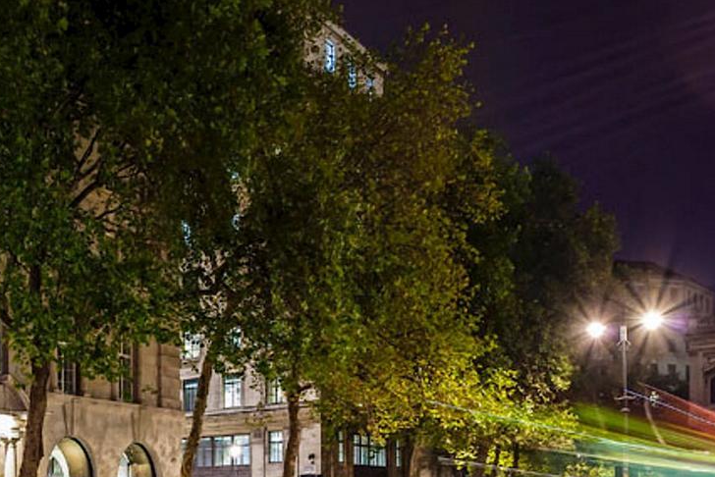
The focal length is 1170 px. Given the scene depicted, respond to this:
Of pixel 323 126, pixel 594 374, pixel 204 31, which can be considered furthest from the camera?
pixel 594 374

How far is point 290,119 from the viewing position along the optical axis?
28366mm

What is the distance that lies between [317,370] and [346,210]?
181 inches

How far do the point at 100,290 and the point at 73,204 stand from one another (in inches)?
87.7

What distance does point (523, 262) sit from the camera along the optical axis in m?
50.7

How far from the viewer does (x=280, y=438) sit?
64.0 metres

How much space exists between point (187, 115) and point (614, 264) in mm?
36536

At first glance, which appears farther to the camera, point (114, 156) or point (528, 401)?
point (528, 401)

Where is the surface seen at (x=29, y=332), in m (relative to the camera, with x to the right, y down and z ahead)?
(-7.03, 2.02, 25.35)

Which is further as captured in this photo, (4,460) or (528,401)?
(528,401)

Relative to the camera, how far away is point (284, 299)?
1180 inches

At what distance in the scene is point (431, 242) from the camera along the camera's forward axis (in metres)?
34.0

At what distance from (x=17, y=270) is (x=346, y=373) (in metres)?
12.5

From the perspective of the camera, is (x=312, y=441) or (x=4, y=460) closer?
(x=4, y=460)

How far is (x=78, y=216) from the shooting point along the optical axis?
2663cm

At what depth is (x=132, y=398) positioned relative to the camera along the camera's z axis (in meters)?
44.3

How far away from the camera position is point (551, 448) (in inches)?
2058

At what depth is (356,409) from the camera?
2037 inches

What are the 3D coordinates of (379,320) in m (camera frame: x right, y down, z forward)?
(0.60, 2.23, 31.67)

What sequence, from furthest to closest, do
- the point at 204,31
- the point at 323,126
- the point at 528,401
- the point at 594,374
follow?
the point at 594,374 → the point at 528,401 → the point at 323,126 → the point at 204,31

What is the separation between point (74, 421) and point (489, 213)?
15907 mm

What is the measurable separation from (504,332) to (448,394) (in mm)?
10639

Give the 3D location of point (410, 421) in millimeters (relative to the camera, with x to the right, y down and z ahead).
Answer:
(1834, 6401, 40573)
